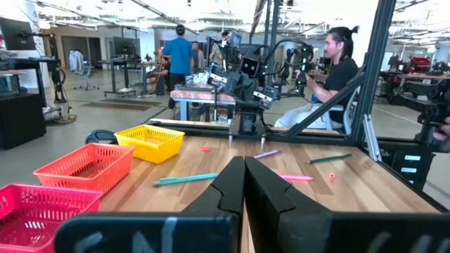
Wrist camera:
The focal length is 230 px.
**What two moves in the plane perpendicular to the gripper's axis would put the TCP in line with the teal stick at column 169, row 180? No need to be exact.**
Move the gripper 13 cm left and 21 cm down.

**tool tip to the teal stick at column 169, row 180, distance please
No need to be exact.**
Looks like 41 cm.

